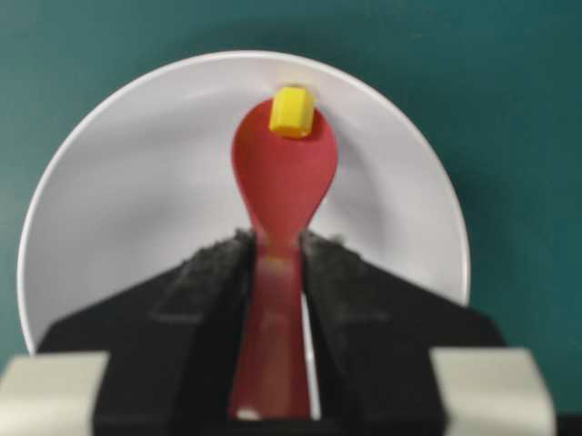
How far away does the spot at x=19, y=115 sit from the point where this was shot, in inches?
Approximately 11.4 in.

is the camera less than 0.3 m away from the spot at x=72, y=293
Yep

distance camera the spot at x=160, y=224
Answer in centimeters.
It's about 26.1 cm away.

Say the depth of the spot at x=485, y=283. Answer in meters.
0.271 m or so.

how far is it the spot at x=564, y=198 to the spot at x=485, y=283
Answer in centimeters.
Approximately 5.8 cm.

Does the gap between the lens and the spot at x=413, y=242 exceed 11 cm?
Yep

